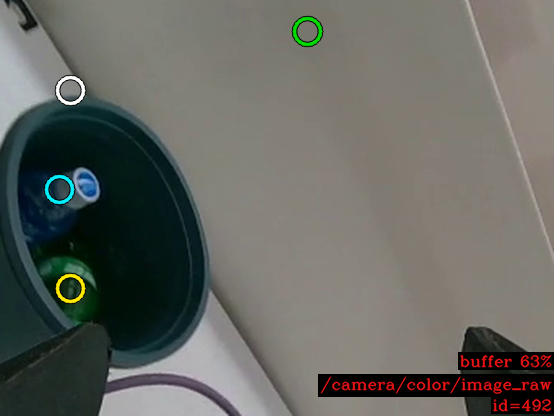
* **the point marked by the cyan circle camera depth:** 563 mm
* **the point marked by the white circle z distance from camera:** 905 mm
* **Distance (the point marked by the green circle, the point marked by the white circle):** 342 mm
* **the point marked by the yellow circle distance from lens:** 578 mm
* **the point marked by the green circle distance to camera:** 797 mm
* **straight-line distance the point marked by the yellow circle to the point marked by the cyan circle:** 90 mm
